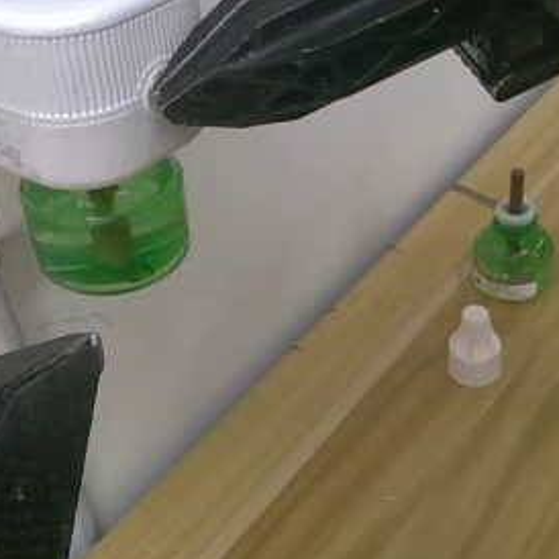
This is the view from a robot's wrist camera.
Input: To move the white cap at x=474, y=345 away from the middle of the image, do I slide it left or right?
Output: right
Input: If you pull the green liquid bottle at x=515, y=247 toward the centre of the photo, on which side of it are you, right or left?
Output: left
